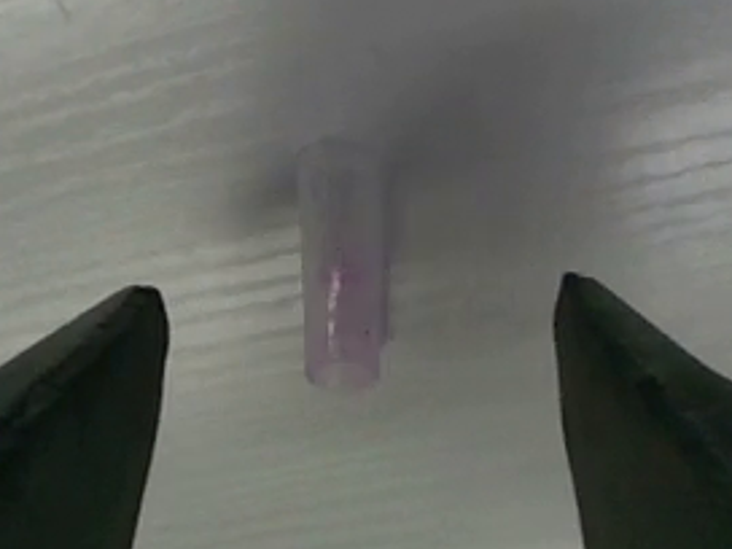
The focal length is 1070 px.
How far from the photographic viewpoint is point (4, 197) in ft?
0.563

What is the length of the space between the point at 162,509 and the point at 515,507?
63mm

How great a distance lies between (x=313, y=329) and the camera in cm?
17.8

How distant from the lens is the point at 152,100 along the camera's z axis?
163 millimetres

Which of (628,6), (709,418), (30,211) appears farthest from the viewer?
(30,211)

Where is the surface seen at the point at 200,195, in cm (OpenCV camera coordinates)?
(-2.6, -1.3, 16.9)

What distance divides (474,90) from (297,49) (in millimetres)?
27

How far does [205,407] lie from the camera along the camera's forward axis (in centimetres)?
18.6

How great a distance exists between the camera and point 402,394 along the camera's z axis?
0.599ft

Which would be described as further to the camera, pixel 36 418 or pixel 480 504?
pixel 480 504

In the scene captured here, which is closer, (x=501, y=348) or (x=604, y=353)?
(x=604, y=353)

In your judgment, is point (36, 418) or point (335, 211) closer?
point (36, 418)

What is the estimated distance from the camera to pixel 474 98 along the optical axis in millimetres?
159

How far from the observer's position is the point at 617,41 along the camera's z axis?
0.506ft

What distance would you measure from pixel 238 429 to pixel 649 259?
2.97 inches

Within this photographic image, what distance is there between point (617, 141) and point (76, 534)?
0.318 ft

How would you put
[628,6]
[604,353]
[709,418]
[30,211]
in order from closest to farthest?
1. [709,418]
2. [604,353]
3. [628,6]
4. [30,211]

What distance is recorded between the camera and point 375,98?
0.526 feet

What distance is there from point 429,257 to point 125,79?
0.055 metres

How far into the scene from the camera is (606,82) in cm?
15.7

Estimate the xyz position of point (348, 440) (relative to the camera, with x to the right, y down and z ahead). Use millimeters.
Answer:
(-3, 28, 187)

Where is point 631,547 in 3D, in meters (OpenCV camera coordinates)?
(0.025, 0.025, 0.102)
